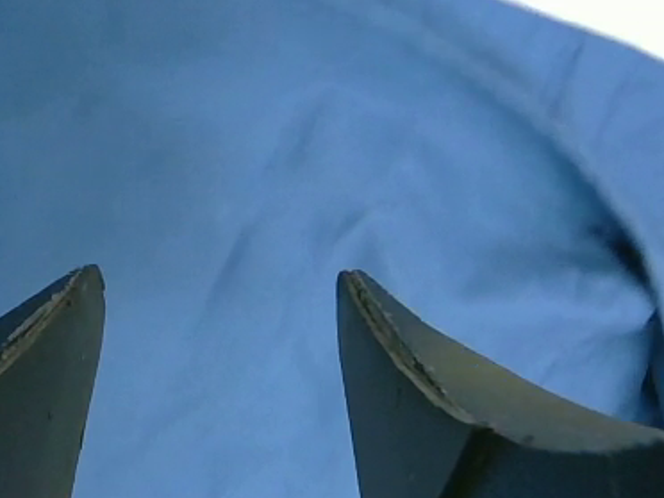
Checking the spot at 589,188 against the spot at 141,331, the farther from the camera turns out to be the spot at 589,188.
The spot at 557,416 lies at roughly 78 mm from the camera.
The spot at 557,416 and the spot at 570,266 are 263 mm apart.
Between the spot at 534,466 and the spot at 154,307, the lens is nearest to the spot at 534,466.
